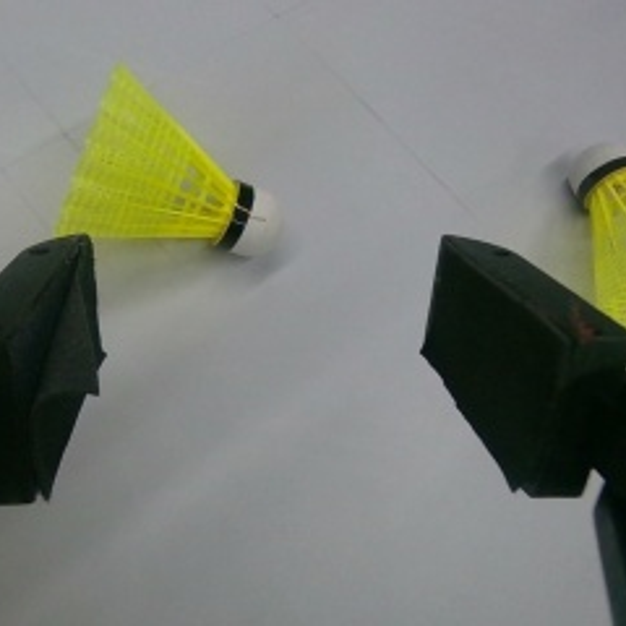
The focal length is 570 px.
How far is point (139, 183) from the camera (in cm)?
18.6
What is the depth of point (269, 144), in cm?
25.0
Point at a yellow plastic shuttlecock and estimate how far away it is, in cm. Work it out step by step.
Position in the image: (149, 191)
Opposite edges: (83, 147), (279, 220)
Apparent span = √((279 − 83)² + (220 − 147)²) = 209 px
Real span ≈ 7.4 cm
Distance = focal length × real span ÷ apparent span = 570 × 7.4 ÷ 209 = 20.2 cm
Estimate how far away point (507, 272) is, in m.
0.093
